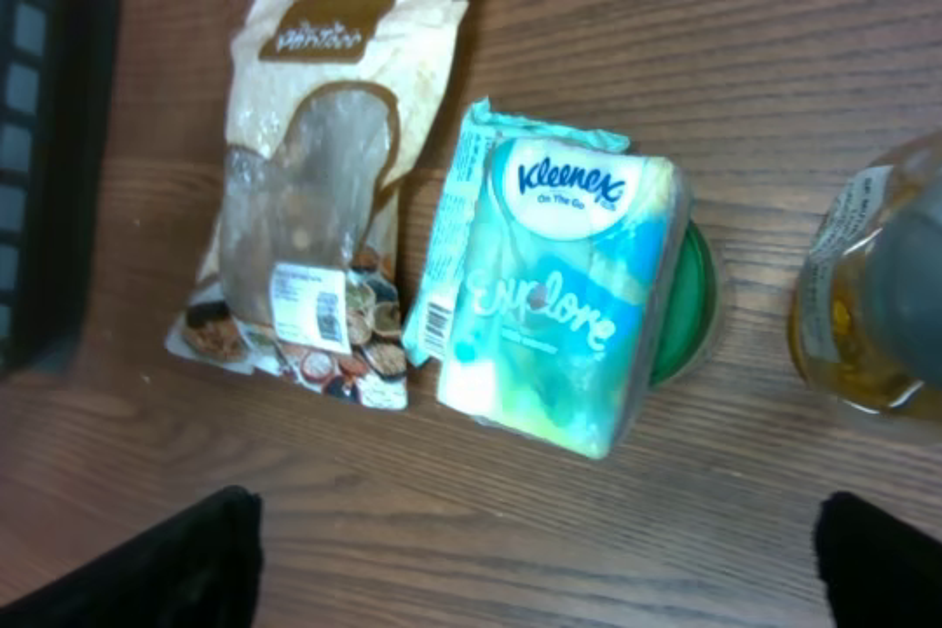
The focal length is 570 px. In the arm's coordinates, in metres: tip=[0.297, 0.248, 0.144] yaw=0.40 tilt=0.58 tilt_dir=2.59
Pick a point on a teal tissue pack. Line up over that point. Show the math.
Teal tissue pack: pixel (583, 208)
Going straight down, the gripper lands at: (685, 408)
Offset right in the picture: about -0.008 m
Offset up in the picture: about 0.062 m
Picture right, in the arm's axes = (cos(yaw), sin(yaw)) = (cos(0.40), sin(0.40)) = (0.921, 0.389)
Picture up, in the arm's axes = (-sin(yaw), cos(yaw)) = (-0.389, 0.921)
Move = offset right * picture right + offset up * picture up = -0.008 * (0.921, 0.389) + 0.062 * (-0.389, 0.921) = (-0.031, 0.054) m
New position = tip + move = (0.297, 0.248) + (-0.031, 0.054) = (0.266, 0.302) m
Distance to move = sqrt((-0.031)^2 + 0.054^2) = 0.062 m
Lined up before moving (within 0.02 m)? 0.062 >= 0.02, so no
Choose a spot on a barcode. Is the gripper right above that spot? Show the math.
Barcode: pixel (327, 299)
Going straight down, the gripper lands at: (685, 408)
Offset right in the picture: about -0.158 m
Offset up in the picture: about 0.046 m
Picture right, in the arm's axes = (cos(yaw), sin(yaw)) = (cos(0.40), sin(0.40)) = (0.921, 0.389)
Picture up, in the arm's axes = (-sin(yaw), cos(yaw)) = (-0.389, 0.921)
Move = offset right * picture right + offset up * picture up = -0.158 * (0.921, 0.389) + 0.046 * (-0.389, 0.921) = (-0.163, -0.019) m
New position = tip + move = (0.297, 0.248) + (-0.163, -0.019) = (0.134, 0.229) m
Distance to move = sqrt((-0.163)^2 + (-0.019)^2) = 0.164 m
Lined up (within 0.02 m)? 0.164 >= 0.02, so no
